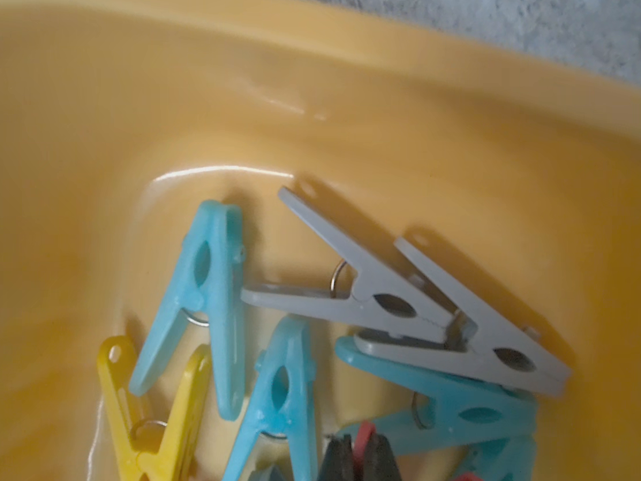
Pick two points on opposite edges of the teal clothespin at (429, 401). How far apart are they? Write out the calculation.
Real span ≈ 2.2 cm
Opposite edges: (413, 452), (439, 372)
Apparent span = √((439 - 413)² + (452 - 372)²) = 84 px
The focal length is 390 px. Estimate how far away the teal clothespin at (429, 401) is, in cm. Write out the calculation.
Depth = focal length × real span / apparent span = 390 × 2.2 / 84 = 10.2 cm
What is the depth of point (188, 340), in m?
0.112
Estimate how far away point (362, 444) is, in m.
0.094
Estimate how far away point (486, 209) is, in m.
0.101
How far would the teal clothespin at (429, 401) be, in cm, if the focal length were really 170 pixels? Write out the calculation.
Depth = focal length × real span / apparent span = 170 × 2.2 / 84 = 4.5 cm
